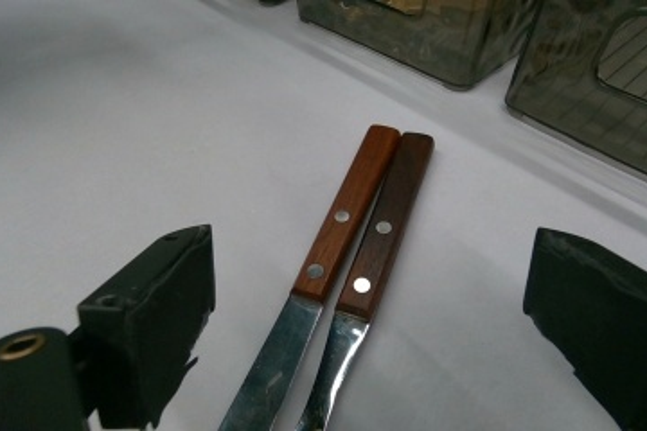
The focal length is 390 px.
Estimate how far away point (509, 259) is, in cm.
15.0
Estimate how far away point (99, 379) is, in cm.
5.9
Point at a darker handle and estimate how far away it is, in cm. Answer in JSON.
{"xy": [365, 279], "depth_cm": 13.7}
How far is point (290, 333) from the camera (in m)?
0.129
